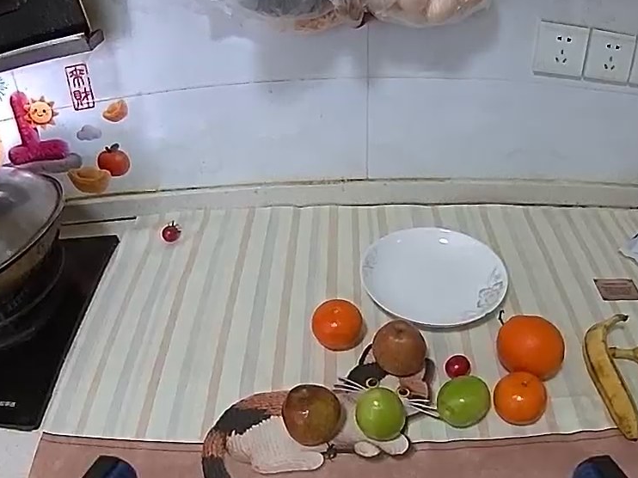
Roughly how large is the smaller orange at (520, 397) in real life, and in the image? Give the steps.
Physical span ≈ 6.1 cm
Edge pixels: (520, 371), (520, 425)
Apparent span = 425 - 371 = 54 px
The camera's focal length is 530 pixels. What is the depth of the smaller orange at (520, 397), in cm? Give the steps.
Depth = focal length * physical span / apparent span = 530 * 6.1 / 54 = 59.9 cm
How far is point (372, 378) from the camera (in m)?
0.64
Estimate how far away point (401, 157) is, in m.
0.87
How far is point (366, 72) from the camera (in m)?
0.76
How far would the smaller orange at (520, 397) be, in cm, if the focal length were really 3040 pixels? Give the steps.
Depth = focal length * physical span / apparent span = 3040 * 6.1 / 54 = 343.4 cm
